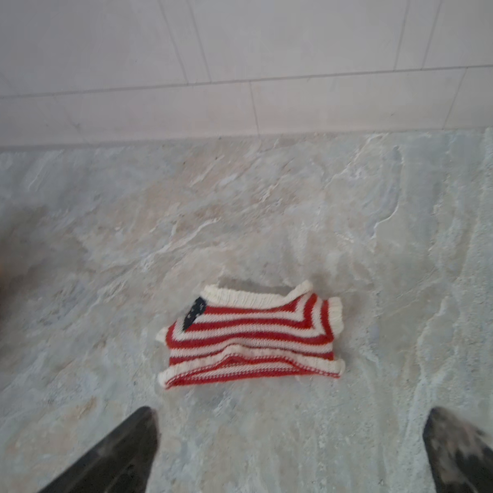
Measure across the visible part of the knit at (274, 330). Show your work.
Actual size: about 19.2 cm
Endpoints: (157, 338), (342, 327)
Apparent size = sqrt((342 - 157)^2 + (338 - 327)^2) = 185 px
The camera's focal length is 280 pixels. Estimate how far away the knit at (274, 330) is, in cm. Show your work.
Distance = focal length * actual size / apparent size = 280 * 19.2 / 185 = 29.1 cm
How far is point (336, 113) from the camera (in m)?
0.45
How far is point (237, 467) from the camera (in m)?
0.25
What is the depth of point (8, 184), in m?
0.47
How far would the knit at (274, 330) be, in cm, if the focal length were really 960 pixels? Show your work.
Distance = focal length * actual size / apparent size = 960 * 19.2 / 185 = 99.6 cm
